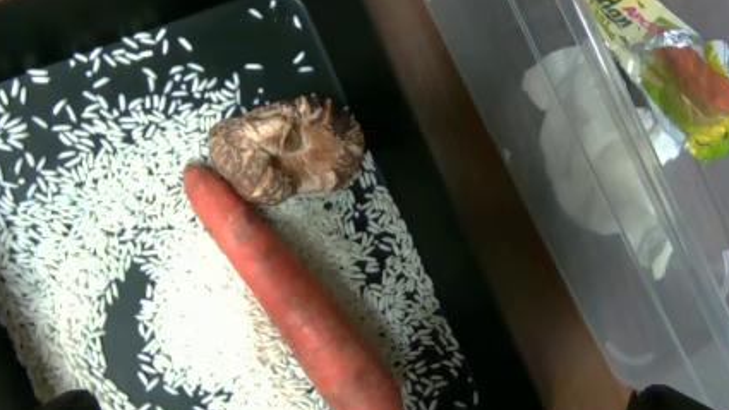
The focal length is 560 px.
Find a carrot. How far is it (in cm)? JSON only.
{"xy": [350, 376], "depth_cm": 22.3}
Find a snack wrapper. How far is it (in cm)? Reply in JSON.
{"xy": [712, 84], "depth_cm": 22.9}
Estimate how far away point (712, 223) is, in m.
0.319
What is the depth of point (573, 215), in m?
0.248
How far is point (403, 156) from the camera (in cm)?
24.4
